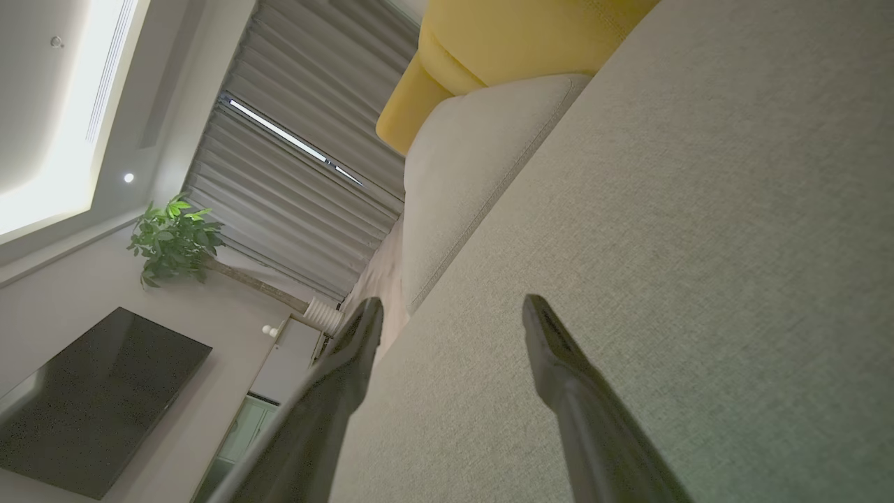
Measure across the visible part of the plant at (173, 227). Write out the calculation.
Physical size ≈ 68.2 cm
Edges: (171, 200), (178, 275)
Size in pixels = √((178 − 171)² + (275 − 200)²) = 75 px
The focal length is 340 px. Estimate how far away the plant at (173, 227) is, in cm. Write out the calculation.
Distance = focal length × physical size ÷ size in pixels = 340 × 68.2 ÷ 75 = 309.2 cm
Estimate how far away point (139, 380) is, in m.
2.16
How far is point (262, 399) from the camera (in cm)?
231.8
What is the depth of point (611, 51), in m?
0.51
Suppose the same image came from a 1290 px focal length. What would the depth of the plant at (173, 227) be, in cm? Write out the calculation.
Distance = focal length × physical size ÷ size in pixels = 1290 × 68.2 ÷ 75 = 1173.0 cm
